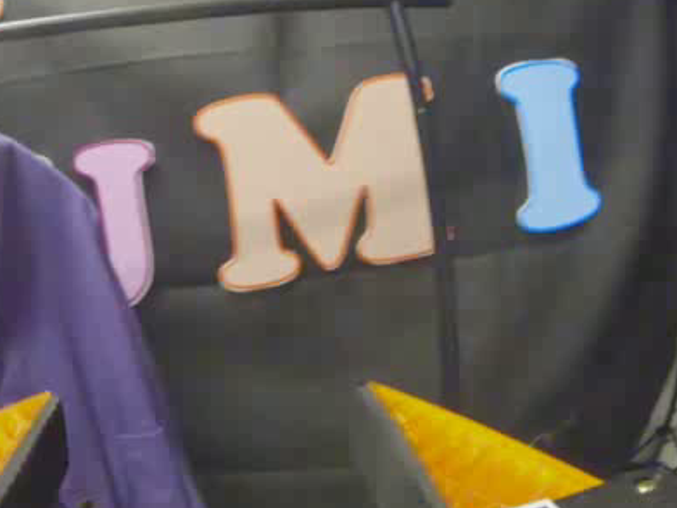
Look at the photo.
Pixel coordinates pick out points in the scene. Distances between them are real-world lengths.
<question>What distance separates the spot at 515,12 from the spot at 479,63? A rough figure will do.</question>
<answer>roughly 5 inches</answer>
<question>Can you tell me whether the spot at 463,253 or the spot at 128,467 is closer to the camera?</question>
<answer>the spot at 128,467</answer>
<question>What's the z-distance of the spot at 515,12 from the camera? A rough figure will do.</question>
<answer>roughly 32 inches</answer>
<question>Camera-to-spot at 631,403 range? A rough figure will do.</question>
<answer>roughly 36 inches</answer>
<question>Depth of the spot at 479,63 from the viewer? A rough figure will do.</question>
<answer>roughly 32 inches</answer>
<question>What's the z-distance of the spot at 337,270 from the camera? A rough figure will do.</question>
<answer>roughly 32 inches</answer>
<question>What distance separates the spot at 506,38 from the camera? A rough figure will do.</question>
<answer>roughly 32 inches</answer>
